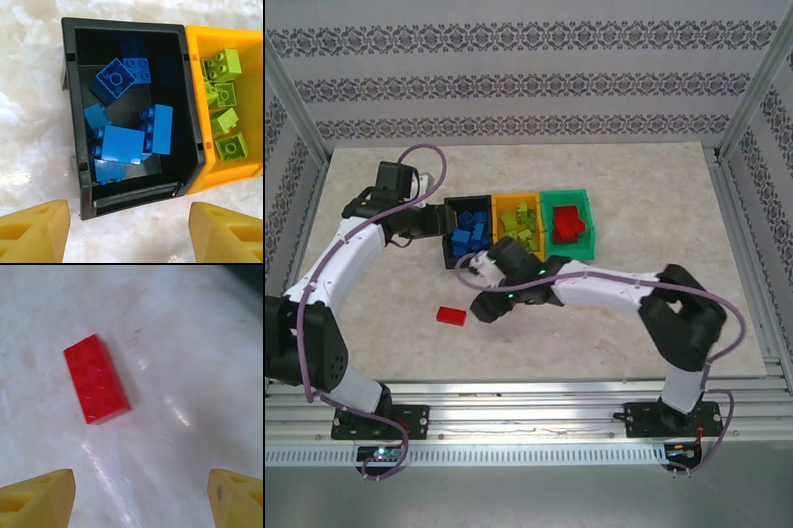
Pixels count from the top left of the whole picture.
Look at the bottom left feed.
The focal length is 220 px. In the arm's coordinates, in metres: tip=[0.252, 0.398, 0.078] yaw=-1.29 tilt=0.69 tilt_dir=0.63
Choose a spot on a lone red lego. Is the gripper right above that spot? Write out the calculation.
Lone red lego: at (96, 378)
Where the gripper would land: (166, 464)
Gap right in the picture ≈ -0.045 m
Gap up in the picture ≈ 0.061 m
Picture right, in the arm's axes = (cos(yaw), sin(yaw)) = (cos(-1.29), sin(-1.29)) = (0.277, -0.961)
Picture up, in the arm's axes = (-sin(yaw), cos(yaw)) = (0.961, 0.277)
Move = gap right × picture right + gap up × picture up = -0.045 × (0.277, -0.961) + 0.061 × (0.961, 0.277) = (0.046, 0.060) m
New position = tip + move = (0.252, 0.398) + (0.046, 0.060) = (0.298, 0.458) m
Length of the move = √(0.046² + 0.060²) = 0.076 m
Lined up (within 0.02 m)? 0.076 ≥ 0.02, so no
